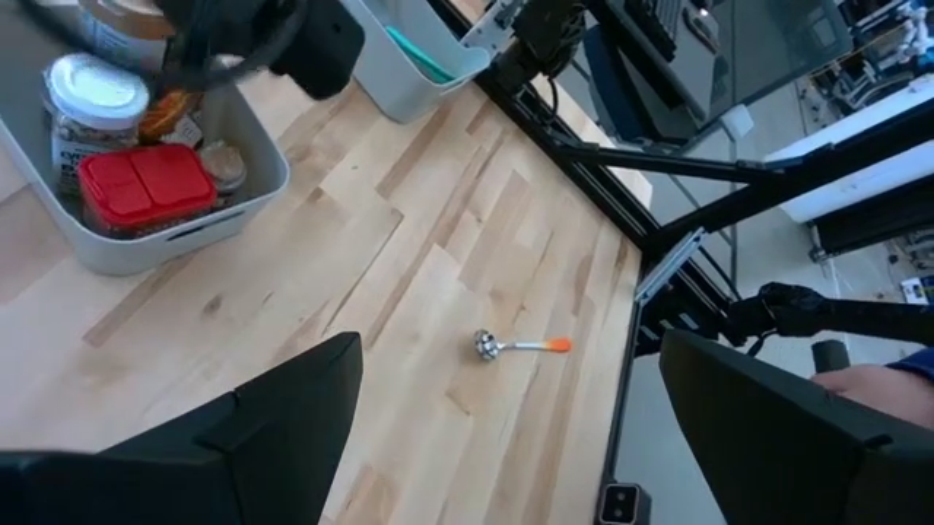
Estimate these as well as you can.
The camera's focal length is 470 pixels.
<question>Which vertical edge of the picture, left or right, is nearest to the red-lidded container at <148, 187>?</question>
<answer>left</answer>
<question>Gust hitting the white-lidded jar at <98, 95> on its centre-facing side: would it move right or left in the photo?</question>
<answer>left</answer>
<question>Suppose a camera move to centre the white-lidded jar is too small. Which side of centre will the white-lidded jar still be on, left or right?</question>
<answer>left</answer>
